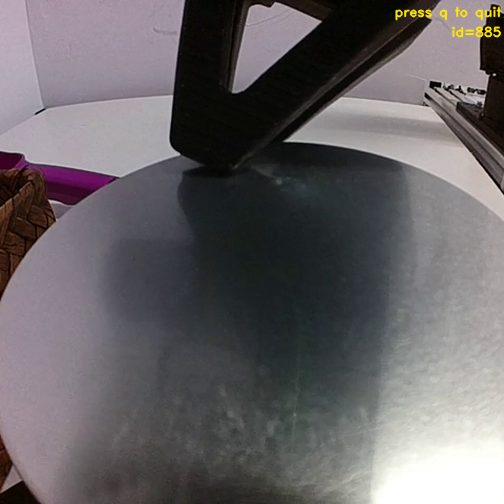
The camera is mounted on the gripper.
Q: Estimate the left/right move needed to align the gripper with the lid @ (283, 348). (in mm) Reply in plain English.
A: Looks like 2 millimeters right.
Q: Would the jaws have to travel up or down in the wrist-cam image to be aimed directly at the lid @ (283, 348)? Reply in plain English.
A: Up in the wrist-cam view.
